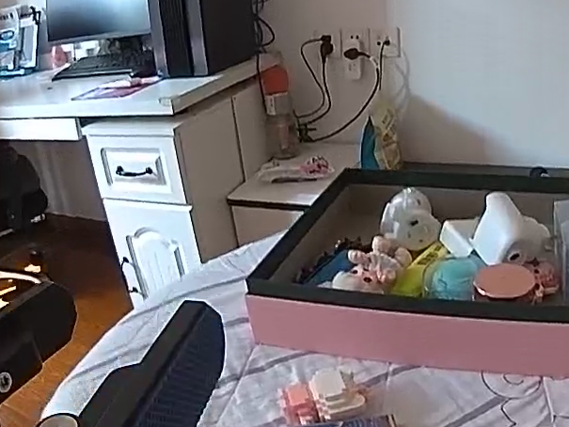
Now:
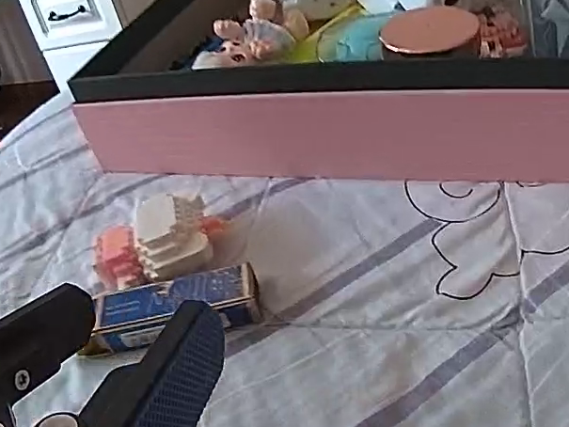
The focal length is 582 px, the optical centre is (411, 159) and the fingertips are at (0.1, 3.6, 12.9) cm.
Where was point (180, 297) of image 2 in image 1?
out of view
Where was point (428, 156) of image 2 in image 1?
[497, 359]
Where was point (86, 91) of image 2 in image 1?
[256, 288]
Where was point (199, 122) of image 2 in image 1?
[339, 323]
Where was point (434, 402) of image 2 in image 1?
out of view
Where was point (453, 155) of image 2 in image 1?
[513, 359]
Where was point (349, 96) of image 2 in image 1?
[447, 319]
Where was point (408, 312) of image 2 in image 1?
out of view
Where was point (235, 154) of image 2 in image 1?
[365, 346]
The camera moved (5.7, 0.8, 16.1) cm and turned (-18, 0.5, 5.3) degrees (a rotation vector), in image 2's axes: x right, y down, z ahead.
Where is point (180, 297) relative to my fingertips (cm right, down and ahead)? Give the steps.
In image 1: out of view, so can't triangulate
Depth ≈ 20.2 cm
Right of the camera ≈ -8.7 cm
Down from the camera ≈ 5.2 cm
Offset = (right, down, depth) - fingertips = (-8.7, 5.2, 20.2) - (0.1, 3.6, 12.9) = (-8.8, 1.6, 7.3) cm
Between the fingers? no
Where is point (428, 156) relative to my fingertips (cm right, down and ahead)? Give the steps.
In image 1: (497, 359)
Lens distortion: too large to triangulate
Depth ≈ 25.1 cm
Right of the camera = (x - centre x) × depth / focal length = (428 - 411) × 25.1 / 582 = 0.7 cm
Down from the camera = (y - centre y) × depth / focal length = (156 - 159) × 25.1 / 582 = -0.1 cm
Offset = (right, down, depth) - fingertips = (0.7, -0.1, 25.1) - (0.1, 3.6, 12.9) = (0.6, -3.7, 12.2) cm
Between the fingers? no
